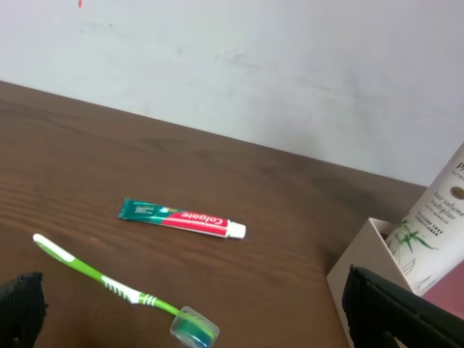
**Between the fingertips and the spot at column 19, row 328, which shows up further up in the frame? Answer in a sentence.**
In the frame, the fingertips appear further up.

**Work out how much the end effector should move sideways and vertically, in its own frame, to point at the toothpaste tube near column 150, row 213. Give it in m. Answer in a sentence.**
Aligning the claw with the toothpaste tube near column 150, row 213 in gripper coordinates takes 0.043 m to the left and 0.127 m down.

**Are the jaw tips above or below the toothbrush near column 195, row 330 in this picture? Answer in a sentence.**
In the picture, the jaw tips are above the toothbrush near column 195, row 330.

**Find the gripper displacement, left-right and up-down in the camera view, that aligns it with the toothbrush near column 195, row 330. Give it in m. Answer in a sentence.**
Shift 0.007 m to the right and 0.151 m down.

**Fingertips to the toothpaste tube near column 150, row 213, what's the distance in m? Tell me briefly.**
roughly 0.271 m

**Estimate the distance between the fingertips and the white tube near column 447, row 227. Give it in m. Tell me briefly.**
My estimate: 0.248 m.

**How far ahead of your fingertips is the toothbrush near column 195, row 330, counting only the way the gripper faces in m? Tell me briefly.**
Roughly 0.100 m ahead of the tips.

